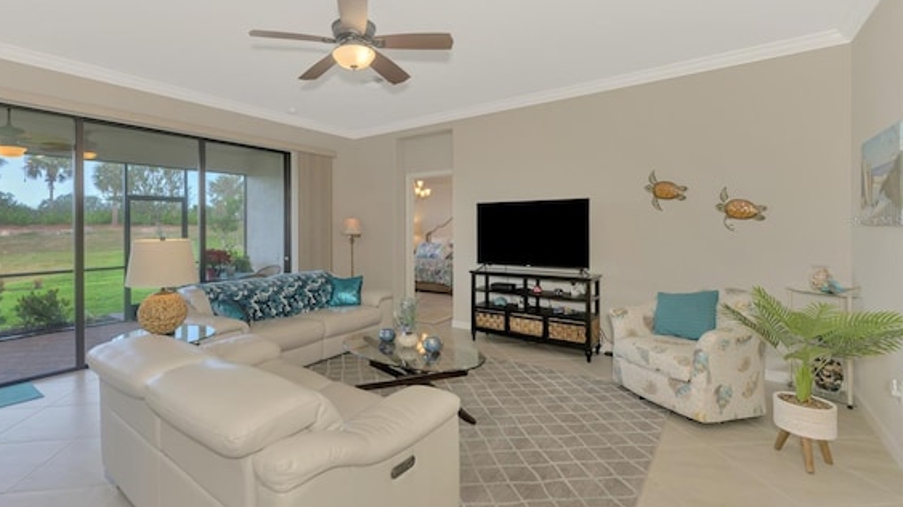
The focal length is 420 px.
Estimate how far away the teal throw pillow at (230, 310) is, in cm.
377.4
